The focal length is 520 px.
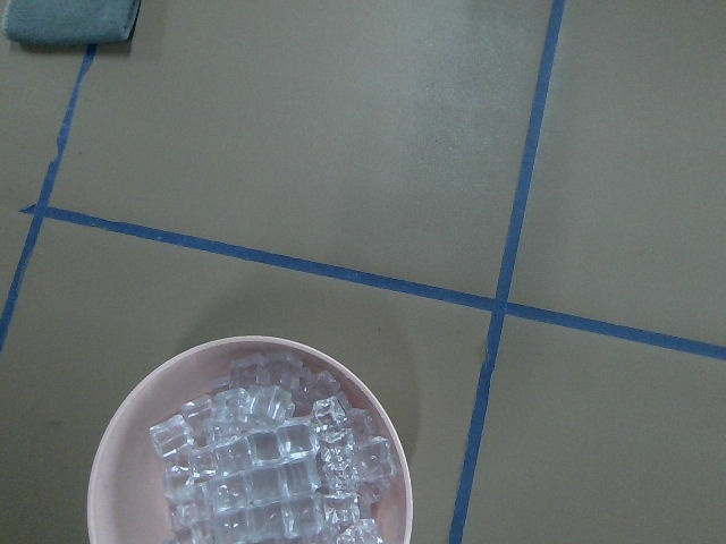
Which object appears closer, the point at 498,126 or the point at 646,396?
the point at 646,396

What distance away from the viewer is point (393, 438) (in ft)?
1.04

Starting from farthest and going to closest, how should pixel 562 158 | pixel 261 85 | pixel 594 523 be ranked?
pixel 261 85 > pixel 562 158 > pixel 594 523

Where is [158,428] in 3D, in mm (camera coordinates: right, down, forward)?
(-145, 112, 370)

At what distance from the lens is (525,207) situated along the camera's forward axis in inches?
16.85

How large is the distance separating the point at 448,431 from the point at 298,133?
27.6 cm

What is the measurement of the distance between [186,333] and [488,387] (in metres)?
0.25

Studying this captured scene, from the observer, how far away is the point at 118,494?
13.72 inches

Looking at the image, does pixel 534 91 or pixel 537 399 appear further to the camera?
pixel 534 91

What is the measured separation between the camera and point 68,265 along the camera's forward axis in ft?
1.48

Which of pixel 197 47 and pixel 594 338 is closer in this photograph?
pixel 594 338

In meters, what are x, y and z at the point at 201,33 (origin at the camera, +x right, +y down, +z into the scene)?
(-0.148, -0.215, 0.475)

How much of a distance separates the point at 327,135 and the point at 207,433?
0.26 meters

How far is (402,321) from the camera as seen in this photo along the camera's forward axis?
1.386ft

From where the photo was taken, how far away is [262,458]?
356 millimetres

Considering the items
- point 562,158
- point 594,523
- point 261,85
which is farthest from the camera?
point 261,85

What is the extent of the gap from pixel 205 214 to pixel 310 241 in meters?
0.09

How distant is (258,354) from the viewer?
1.189 feet

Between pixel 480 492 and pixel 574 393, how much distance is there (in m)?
0.10

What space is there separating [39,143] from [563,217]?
46.2 cm

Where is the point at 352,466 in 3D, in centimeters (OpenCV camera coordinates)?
(-0.8, 13.3, 35.7)

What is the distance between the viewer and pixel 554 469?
0.40 meters

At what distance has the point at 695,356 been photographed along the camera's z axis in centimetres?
40.1
